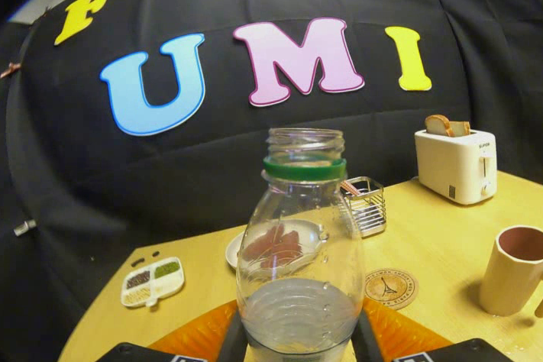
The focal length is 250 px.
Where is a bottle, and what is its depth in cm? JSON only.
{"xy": [300, 272], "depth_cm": 8.9}
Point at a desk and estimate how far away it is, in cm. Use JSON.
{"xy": [457, 234], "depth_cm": 39.2}
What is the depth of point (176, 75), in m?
0.518
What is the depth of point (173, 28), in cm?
46.6
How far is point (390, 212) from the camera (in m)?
0.544
